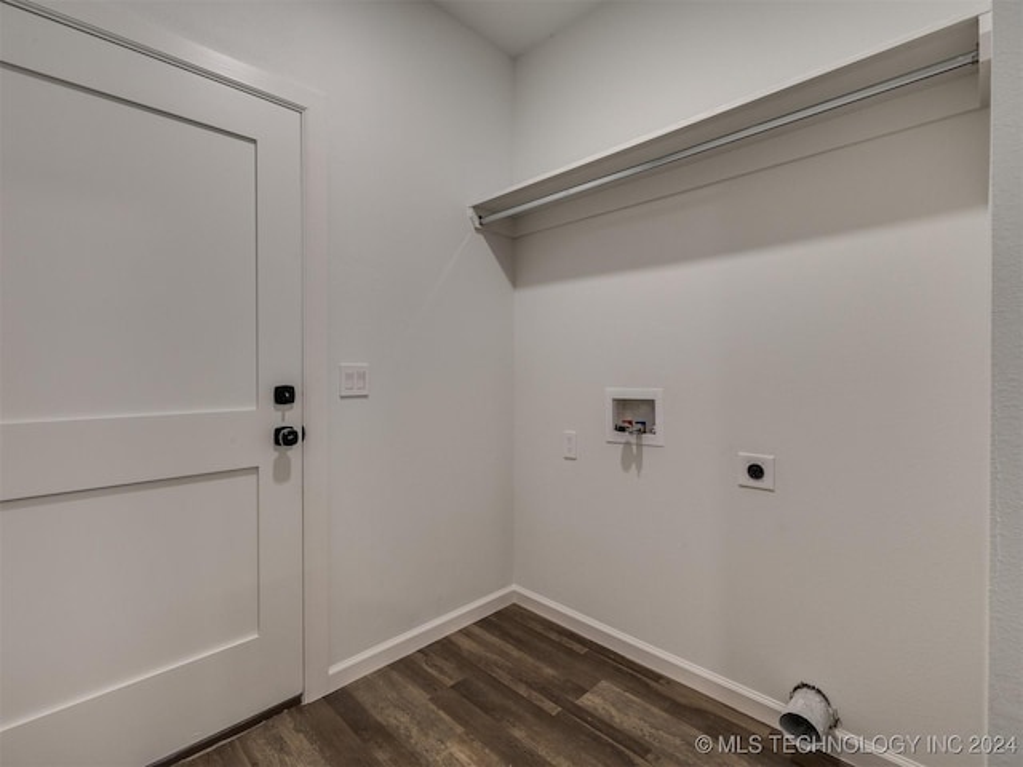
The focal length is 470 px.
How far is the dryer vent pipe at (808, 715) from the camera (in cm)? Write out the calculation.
Edge pixels: (820, 688), (797, 744)
Real span ≈ 17.8 cm
Apparent span = √((820 - 797)² + (744 - 688)²) = 61 px
Distance from the camera = focal length · real span / apparent span = 470 · 17.8 / 61 = 137.1 cm
